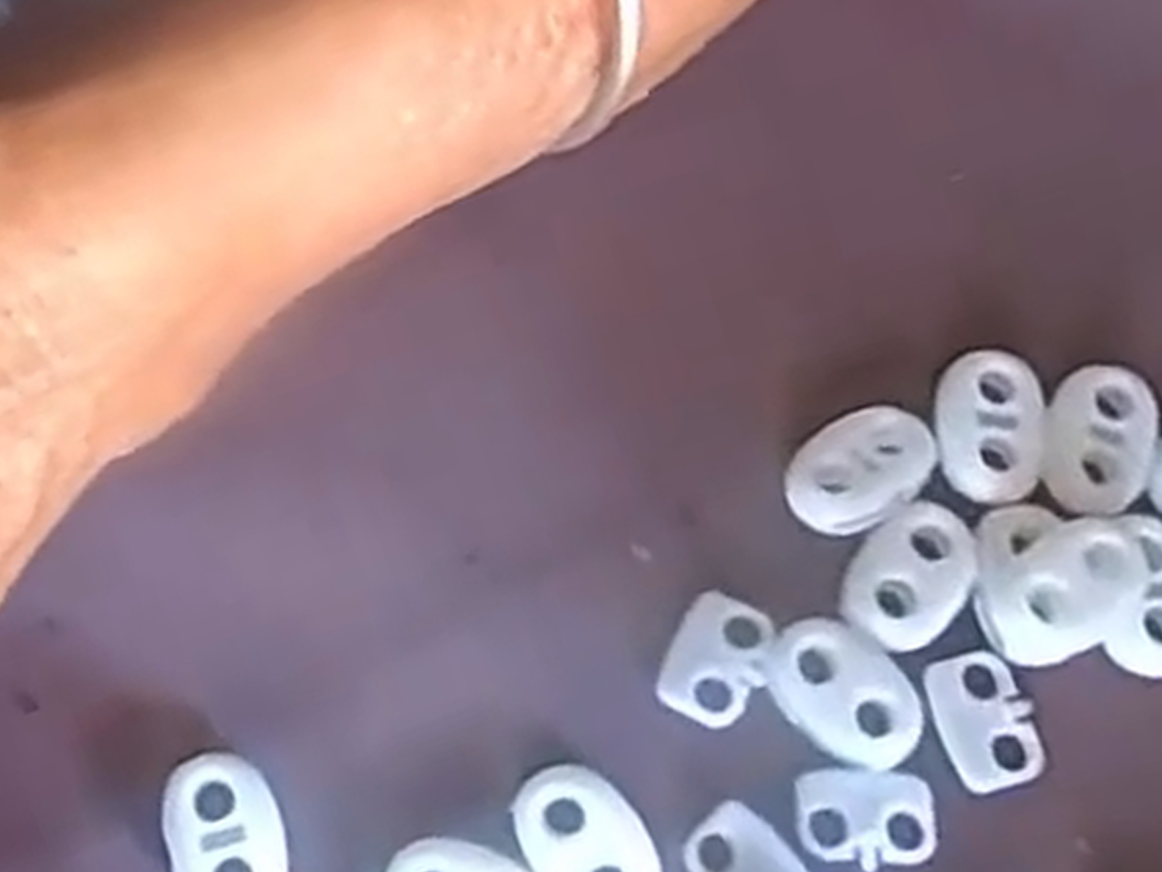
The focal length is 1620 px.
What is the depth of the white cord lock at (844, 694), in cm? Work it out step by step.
Edge pixels: (783, 629), (910, 756)
Physical span ≈ 2.4 cm
Apparent span = √((910 − 783)² + (756 − 629)²) = 180 px
Depth = focal length × physical span ÷ apparent span = 1620 × 2.4 ÷ 180 = 21.6 cm
